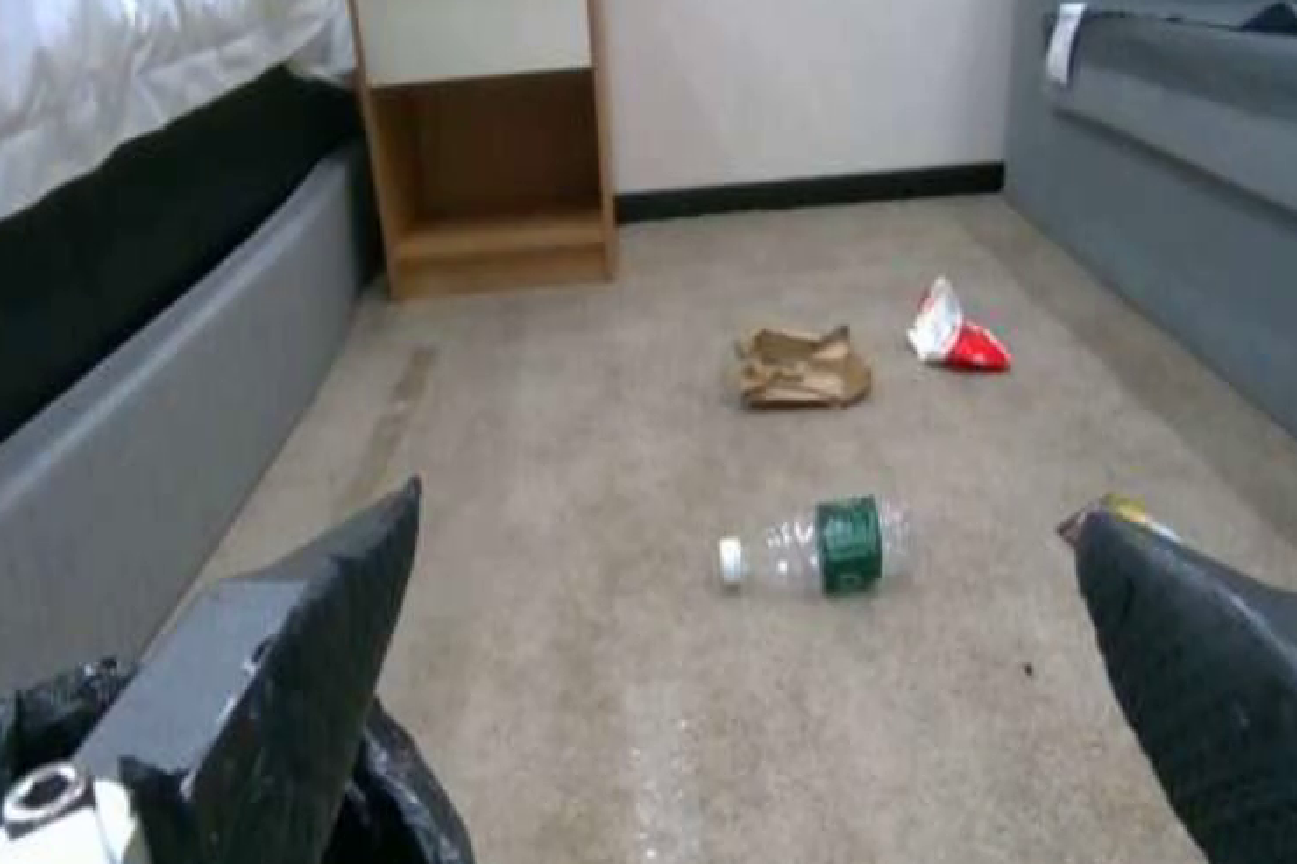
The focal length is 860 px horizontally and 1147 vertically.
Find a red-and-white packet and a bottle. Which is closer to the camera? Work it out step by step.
Red-and-white packet: pixel (954, 340), depth: about 117.5 cm
Bottle: pixel (842, 547), depth: about 79.5 cm
Comparison: 79.5 < 117.5
Closer to the camera: bottle
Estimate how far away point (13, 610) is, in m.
0.613
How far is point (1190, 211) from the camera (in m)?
1.124
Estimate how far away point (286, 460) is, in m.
1.105
